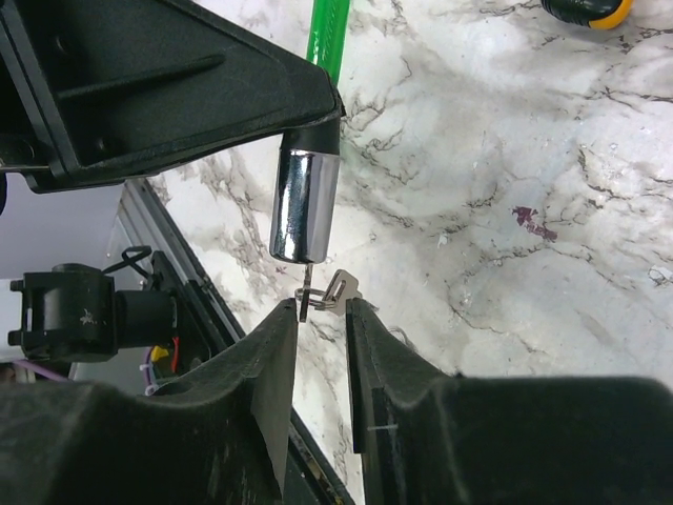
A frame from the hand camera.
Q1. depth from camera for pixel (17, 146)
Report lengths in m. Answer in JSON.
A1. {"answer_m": 0.112}

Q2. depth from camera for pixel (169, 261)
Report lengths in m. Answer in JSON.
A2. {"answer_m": 0.500}

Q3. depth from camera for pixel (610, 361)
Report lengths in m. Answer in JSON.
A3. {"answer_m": 0.172}

